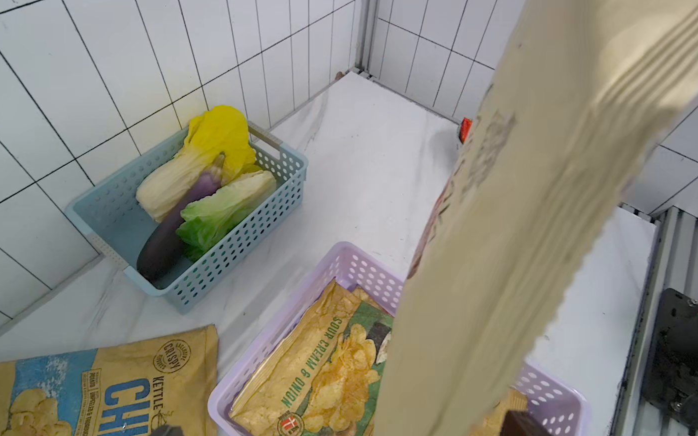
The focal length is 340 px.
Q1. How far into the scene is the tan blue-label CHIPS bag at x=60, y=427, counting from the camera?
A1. Roughly 0.338 m from the viewpoint.

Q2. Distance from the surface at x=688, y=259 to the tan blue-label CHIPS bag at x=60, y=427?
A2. Looks like 0.945 m.

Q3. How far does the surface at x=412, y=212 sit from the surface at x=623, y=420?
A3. It comes to 0.385 m.

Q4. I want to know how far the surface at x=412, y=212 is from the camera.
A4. Somewhere near 0.606 m.

